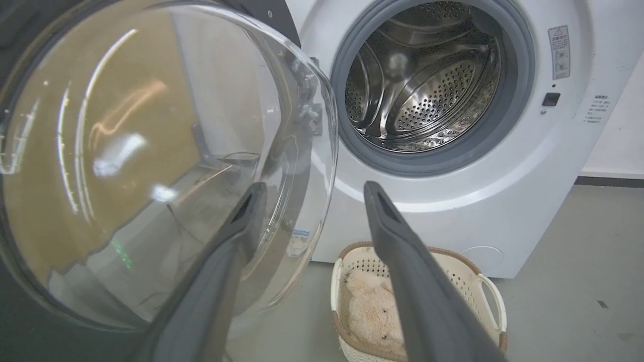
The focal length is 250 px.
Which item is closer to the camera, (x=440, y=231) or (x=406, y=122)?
(x=440, y=231)

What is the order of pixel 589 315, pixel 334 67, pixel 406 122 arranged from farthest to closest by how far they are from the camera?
1. pixel 406 122
2. pixel 589 315
3. pixel 334 67

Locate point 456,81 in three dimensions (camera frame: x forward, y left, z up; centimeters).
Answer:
(72.4, -40.1, 28.1)

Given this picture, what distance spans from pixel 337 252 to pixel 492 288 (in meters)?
0.344

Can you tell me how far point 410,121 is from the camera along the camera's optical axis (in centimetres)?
84.3

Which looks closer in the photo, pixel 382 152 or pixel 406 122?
pixel 382 152

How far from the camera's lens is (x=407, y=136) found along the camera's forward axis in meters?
0.864

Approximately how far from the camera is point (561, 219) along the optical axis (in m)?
0.821

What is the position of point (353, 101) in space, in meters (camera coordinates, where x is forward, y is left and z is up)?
(0.822, -0.108, 0.248)

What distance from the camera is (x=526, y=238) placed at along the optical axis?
0.542 metres

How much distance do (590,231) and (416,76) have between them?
0.782 metres

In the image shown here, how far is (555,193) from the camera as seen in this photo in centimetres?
47.1

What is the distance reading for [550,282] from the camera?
0.632m

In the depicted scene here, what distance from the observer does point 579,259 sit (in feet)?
2.253

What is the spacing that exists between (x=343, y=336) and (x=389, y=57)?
29.00 inches

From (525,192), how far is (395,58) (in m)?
0.508

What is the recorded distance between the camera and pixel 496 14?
34.9 cm

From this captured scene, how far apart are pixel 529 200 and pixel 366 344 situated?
431 mm

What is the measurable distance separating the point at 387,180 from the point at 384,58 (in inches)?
16.93

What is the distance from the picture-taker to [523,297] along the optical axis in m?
0.603

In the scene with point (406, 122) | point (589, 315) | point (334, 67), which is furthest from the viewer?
point (406, 122)

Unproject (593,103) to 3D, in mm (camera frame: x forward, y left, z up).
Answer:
(373, -443, 119)

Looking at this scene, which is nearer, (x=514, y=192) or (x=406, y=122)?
(x=514, y=192)
